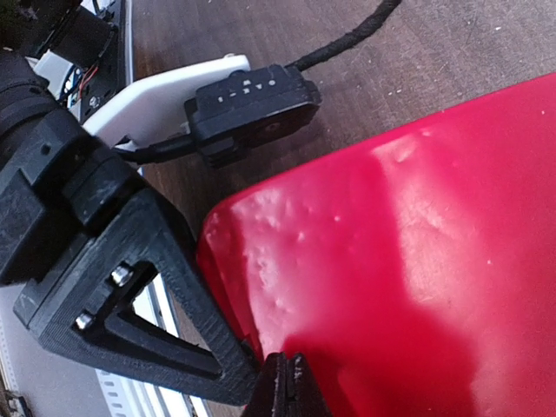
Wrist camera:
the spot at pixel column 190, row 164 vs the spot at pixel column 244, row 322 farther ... spot at pixel column 190, row 164
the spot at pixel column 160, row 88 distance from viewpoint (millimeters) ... 94
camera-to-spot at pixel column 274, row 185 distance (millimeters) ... 94
